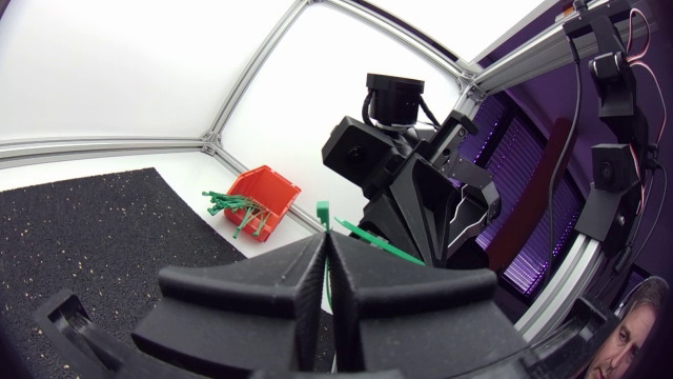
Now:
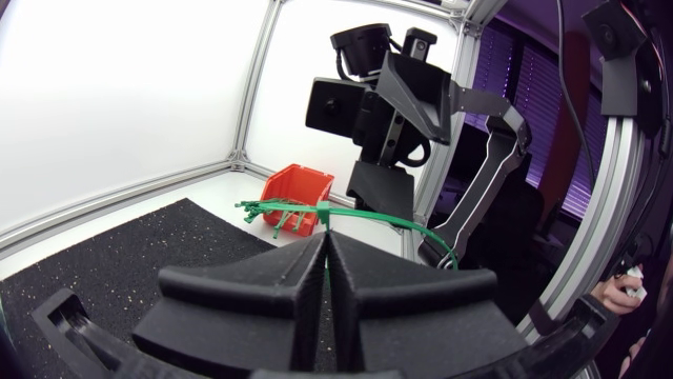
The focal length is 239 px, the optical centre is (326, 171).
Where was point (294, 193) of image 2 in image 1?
[259, 195]
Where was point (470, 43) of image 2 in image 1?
[469, 106]
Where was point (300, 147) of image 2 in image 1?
[276, 151]
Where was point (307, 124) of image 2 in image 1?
[325, 162]
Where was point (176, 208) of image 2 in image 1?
[141, 176]
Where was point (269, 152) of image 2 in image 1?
[242, 143]
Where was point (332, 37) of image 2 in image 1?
[370, 76]
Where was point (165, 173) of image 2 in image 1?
[139, 134]
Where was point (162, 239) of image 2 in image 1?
[122, 206]
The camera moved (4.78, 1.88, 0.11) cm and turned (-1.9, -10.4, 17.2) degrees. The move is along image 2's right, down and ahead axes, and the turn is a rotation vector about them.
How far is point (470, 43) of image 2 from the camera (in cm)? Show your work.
In image 1: (469, 106)
Lens distortion: too large to triangulate
Estimated depth: about 59.6 cm
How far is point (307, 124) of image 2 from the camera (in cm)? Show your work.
In image 1: (325, 162)
Lens distortion: small
Corrected for the turn = (325, 162) rotated by (1.9, 10.4, -17.2) degrees = (364, 148)
Parallax in x = 364 - 307 = 57 px
Pixels from centre = 364 - 326 = 38 px
Depth = (focal length * move right - pixels from centre * move ahead) / parallax = (239 * 4.78 - 38 * 0.11) / 57 = (1142.42 - 4.18) / 57 = 1138.24 / 57 = 20.0 cm
